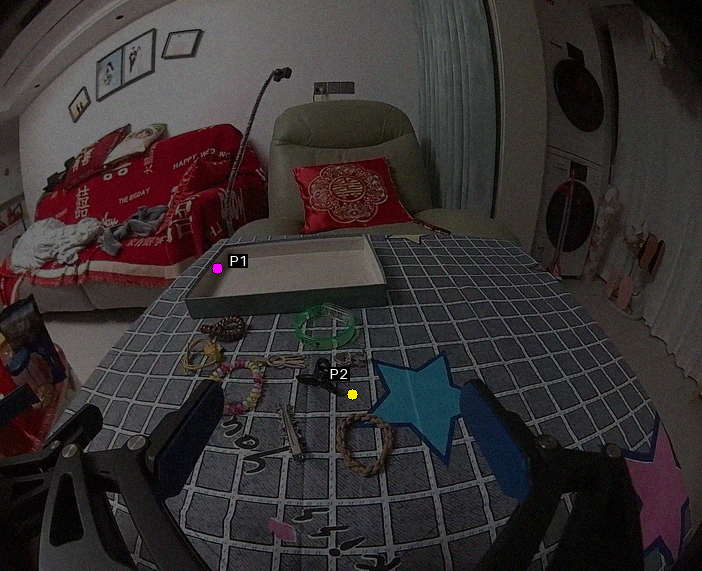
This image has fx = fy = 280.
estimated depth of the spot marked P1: 481 mm
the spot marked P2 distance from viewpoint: 258 mm
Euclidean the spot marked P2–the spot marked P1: 363 mm
